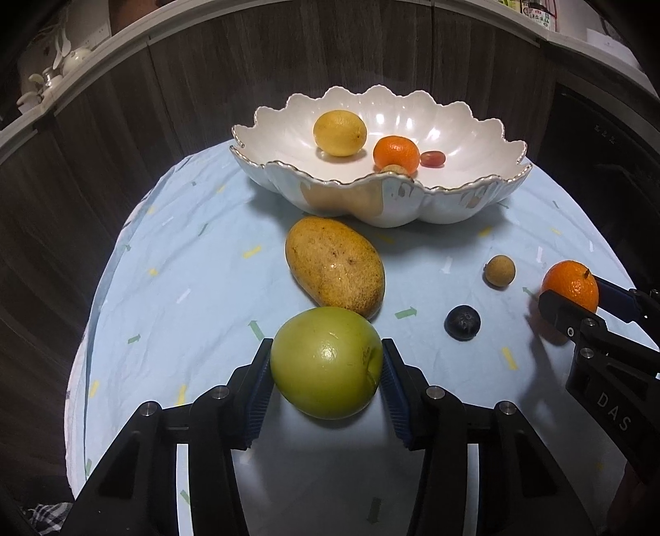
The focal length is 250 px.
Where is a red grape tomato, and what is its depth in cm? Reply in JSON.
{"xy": [432, 158], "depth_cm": 22.8}
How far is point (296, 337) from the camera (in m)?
0.089
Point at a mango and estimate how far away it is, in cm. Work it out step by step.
Location: (335, 268)
Edges: (285, 251), (385, 278)
Size in the image = √((385 − 285)² + (278 − 251)²) = 104 px
Physical size ≈ 6.0 cm
Depth = focal length × physical size ÷ size in the image = 250 × 6.0 ÷ 104 = 14.4 cm
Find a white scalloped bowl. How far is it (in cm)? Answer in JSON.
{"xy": [474, 198], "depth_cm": 12.7}
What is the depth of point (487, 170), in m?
0.199
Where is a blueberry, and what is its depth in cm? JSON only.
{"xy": [461, 322], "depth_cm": 12.6}
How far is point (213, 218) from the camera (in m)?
0.213
